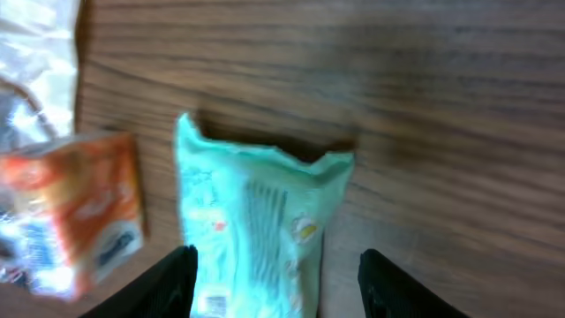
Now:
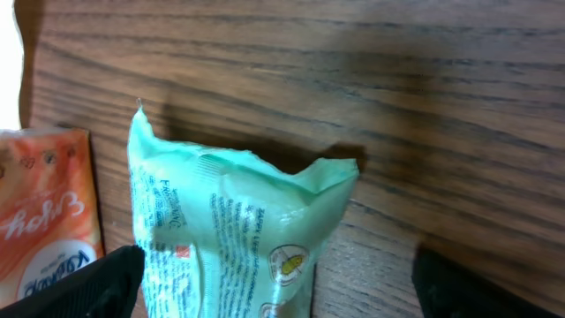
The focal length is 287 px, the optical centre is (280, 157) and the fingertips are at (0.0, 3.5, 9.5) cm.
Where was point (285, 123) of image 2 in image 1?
[297, 123]
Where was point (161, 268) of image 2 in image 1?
[202, 239]
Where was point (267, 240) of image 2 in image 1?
[288, 214]
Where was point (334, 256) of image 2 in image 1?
[337, 224]
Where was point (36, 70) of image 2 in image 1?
[85, 83]
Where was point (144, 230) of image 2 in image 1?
[187, 212]
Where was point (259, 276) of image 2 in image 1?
[283, 241]
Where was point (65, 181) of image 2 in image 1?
[117, 174]
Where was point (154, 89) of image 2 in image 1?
[187, 98]
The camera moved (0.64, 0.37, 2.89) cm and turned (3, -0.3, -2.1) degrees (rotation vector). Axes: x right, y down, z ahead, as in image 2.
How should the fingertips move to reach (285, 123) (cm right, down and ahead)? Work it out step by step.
In image 1: (297, 123)
Lens distortion: small
Without the rotation = (297, 123) rotated by (-3, 0.3, 2.1) degrees = (299, 139)
Disparity in y = 139 - 123 = 16 px
Pixels from centre = 139 - 157 = -18 px
Depth = (focal length × move down - pixels from centre × move ahead) / disparity = (287 × 0.37 - (-18) × 2.89) / 16 = (106.19 - (-52.02)) / 16 = 158.21 / 16 = 9.9 cm
Right of the camera = (x - centre x) × depth / focal length = (285 - 280) × 9.9 / 287 = 0.2 cm
Down from the camera = (y - centre y) × depth / focal length = (123 - 157) × 9.9 / 287 = -1.2 cm
From the fingertips = (right, down, depth) - fingertips = (0.2, -1.2, 9.9) - (0.0, 3.5, 9.5) = (0.2, -4.7, 0.4) cm
If I closed now, would that point be between the fingertips? no
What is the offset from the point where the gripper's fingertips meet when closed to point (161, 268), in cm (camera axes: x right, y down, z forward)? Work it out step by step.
In image 1: (202, 239)
Lens distortion: small
Without the rotation = (202, 239) rotated by (-3, 0.3, 2.1) degrees = (199, 252)
Disparity in x = 199 - 161 = 38 px
Pixels from centre = 199 - 280 = -81 px
Depth = (focal length × move right - pixels from centre × move ahead) / disparity = (287 × 0.64 - (-81) × 2.89) / 38 = (183.68 - (-234.09)) / 38 = 417.77 / 38 = 11.0 cm
Right of the camera = (x - centre x) × depth / focal length = (161 - 280) × 11.0 / 287 = -4.6 cm
Down from the camera = (y - centre y) × depth / focal length = (268 - 157) × 11.0 / 287 = 4.3 cm
From the fingertips = (right, down, depth) - fingertips = (-4.6, 4.3, 11.0) - (0.0, 3.5, 9.5) = (-4.6, 0.8, 1.5) cm
If I closed now, would that point be between the fingertips? maybe
